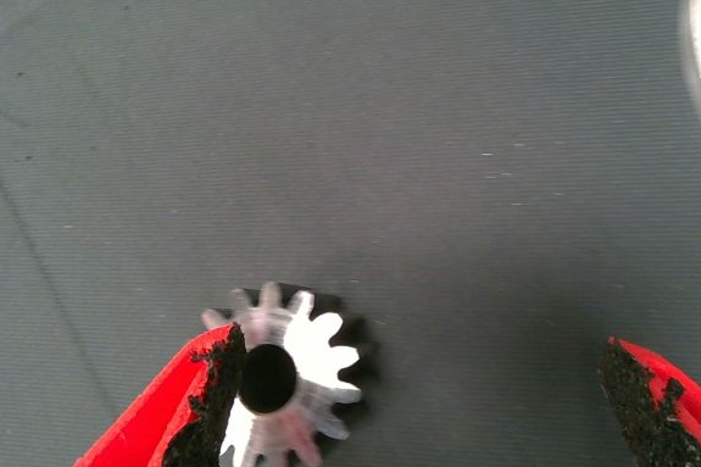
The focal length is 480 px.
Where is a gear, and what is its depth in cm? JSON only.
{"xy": [278, 415], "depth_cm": 9.9}
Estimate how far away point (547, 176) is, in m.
0.121
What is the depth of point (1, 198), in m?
0.149
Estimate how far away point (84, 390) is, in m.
0.134
